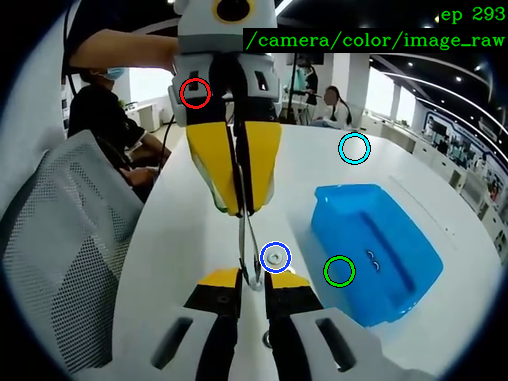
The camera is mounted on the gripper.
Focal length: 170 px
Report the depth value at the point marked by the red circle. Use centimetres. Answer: 8.3
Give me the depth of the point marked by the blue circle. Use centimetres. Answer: 17.0
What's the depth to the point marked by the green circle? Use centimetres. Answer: 14.6
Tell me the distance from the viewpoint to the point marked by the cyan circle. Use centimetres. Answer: 50.1
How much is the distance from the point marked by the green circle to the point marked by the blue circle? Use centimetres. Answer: 7.1
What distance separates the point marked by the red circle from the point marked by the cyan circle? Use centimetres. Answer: 57.6
